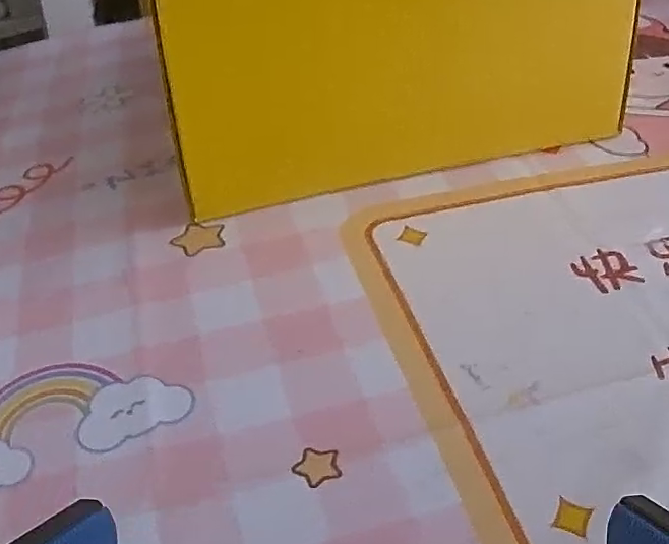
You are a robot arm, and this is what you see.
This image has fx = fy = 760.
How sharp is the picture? Somewhat soft and grainy
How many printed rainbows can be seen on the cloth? There is one printed rainbow.
need distance the pink checked desk mat at (200, 353) to the yellow cardboard box at (391, 68) 15.3 cm
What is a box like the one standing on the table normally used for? Storing or holding things
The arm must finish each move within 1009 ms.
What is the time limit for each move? 1009 ms
